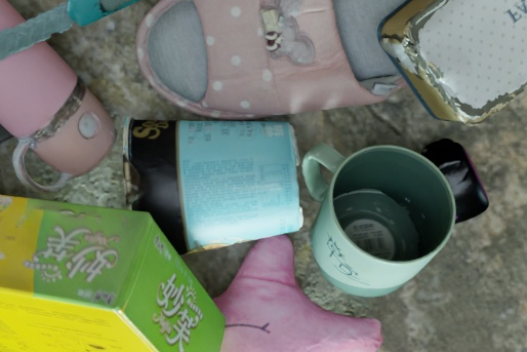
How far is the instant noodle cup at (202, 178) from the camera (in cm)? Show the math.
Opposite edges: (127, 188), (300, 189)
Physical size ≈ 12.4 cm
Size in the image = sqrt((300 - 127)^2 + (189 - 188)^2) = 173 px
Focal length ≈ 940 px
Distance from the camera = focal length * physical size / size in the image = 940 * 12.4 / 173 = 67.4 cm
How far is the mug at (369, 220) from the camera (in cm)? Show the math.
Opposite edges: (314, 219), (456, 219)
Physical size ≈ 10.0 cm
Size in the image = 456 - 314 = 142 px
Distance from the camera = focal length * physical size / size in the image = 940 * 10.0 / 142 = 66.2 cm
